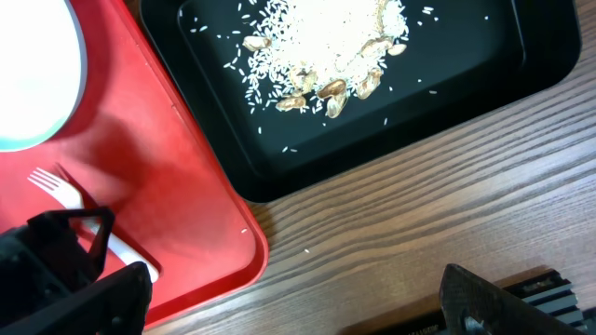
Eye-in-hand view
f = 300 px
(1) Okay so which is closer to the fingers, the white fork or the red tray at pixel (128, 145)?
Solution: red tray
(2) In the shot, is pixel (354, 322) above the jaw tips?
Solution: no
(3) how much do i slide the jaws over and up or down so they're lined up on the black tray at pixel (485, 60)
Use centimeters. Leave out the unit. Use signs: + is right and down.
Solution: (15.5, -4.8)
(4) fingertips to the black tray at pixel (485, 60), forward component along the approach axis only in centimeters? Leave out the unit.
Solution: 18.9
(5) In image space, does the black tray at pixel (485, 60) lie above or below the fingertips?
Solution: above
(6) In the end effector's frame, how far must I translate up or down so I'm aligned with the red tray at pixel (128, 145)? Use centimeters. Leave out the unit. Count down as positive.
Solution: 3.0
